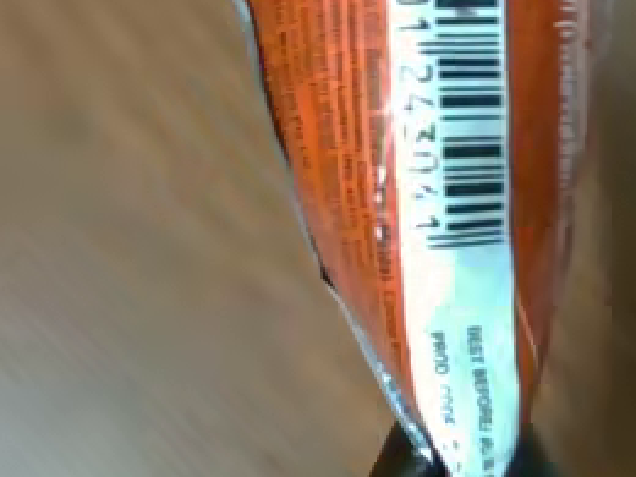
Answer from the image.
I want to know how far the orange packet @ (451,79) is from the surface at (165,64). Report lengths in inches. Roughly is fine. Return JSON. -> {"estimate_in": 8}
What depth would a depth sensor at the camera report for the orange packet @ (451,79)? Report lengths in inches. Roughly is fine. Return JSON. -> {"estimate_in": 3}
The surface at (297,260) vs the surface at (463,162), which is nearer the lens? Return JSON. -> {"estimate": "surface at (463,162)"}
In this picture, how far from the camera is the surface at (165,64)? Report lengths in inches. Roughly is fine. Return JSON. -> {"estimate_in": 10}
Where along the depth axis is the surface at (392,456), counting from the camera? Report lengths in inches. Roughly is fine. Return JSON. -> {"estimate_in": 3}
